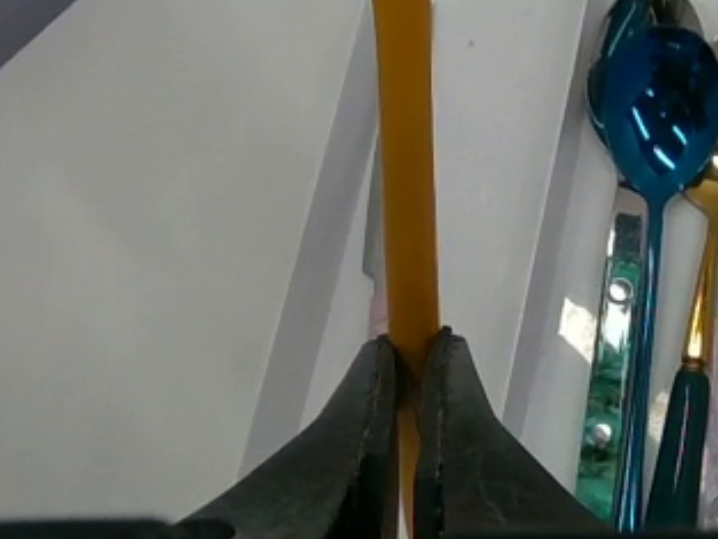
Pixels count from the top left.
Find the distance between pixel (514, 457) and pixel (223, 88). Report lengths in centimetres. A rough figure will do. 32 centimeters
Which is nearer to the camera, would you say: pixel (223, 88) or pixel (636, 150)? Pixel (636, 150)
What depth would a depth sensor at the camera report for pixel (12, 276) (centimetres)? A rough figure will do. 40 centimeters
Which is closer: pixel (514, 457), pixel (152, 3)? Pixel (514, 457)
Quick check: how far is pixel (510, 106) from pixel (12, 276) (centimetres)? A rough figure will do. 22 centimeters
Is the separation between pixel (505, 253) and the camera under 60 centimeters? True or false? True
What's the length of the vector from pixel (636, 150) to pixel (505, 253) (centimetres)? A rough figure will do. 6 centimeters
Checking: how far is pixel (510, 106) from my camera right now (centimetres)? A rough figure will do. 33 centimeters
